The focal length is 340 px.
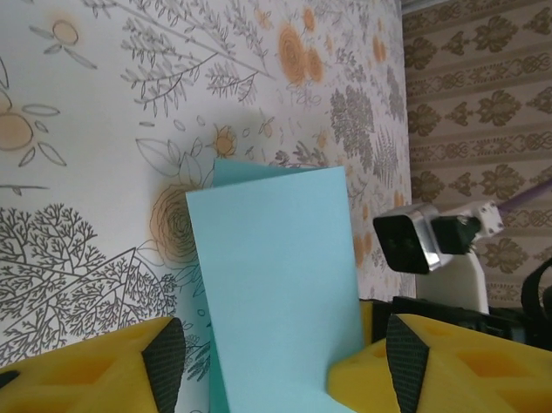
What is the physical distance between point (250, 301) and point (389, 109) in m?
0.485

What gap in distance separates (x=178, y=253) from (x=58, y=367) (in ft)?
0.315

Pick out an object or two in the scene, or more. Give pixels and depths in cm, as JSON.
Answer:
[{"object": "sheet", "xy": [276, 284], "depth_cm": 15.7}]

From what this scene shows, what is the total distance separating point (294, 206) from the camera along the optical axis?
0.538ft

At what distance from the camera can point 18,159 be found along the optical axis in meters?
0.107

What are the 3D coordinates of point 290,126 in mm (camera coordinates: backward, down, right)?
(-262, -61, 11)

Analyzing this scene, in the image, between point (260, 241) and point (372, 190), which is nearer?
point (260, 241)

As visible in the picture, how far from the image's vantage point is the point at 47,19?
0.116 meters

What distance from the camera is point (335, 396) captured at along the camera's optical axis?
0.168 meters

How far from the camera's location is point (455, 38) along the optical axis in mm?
673

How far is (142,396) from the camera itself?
0.224ft

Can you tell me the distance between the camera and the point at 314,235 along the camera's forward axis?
17.1cm

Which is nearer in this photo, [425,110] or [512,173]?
[512,173]

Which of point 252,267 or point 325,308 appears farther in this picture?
point 325,308

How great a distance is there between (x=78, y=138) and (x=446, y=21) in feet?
2.565

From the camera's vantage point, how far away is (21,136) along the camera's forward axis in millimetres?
108

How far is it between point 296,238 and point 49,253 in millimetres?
100

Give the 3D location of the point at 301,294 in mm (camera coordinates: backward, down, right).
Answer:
(-166, 43, 12)
